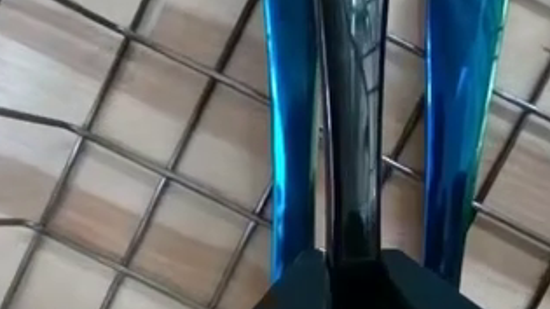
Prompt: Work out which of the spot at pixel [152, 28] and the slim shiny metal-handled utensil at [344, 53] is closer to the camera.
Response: slim shiny metal-handled utensil at [344, 53]

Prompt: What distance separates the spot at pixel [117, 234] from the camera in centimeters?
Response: 15.1

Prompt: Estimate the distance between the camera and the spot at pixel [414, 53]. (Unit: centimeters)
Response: 14.4

